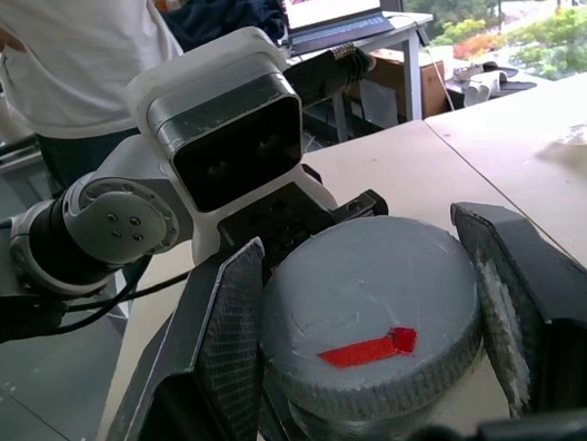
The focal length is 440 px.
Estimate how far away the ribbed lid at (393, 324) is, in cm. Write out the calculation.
Real size ~ 4.2 cm
Endpoints: (260, 341), (480, 313)
Apparent size = sqrt((480 - 260)**2 + (341 - 313)**2) = 222 px
Distance = focal length * real size / apparent size = 440 * 4.2 / 222 = 8.3 cm
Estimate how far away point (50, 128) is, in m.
1.012
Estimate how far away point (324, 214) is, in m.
0.164
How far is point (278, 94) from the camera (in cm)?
12.4
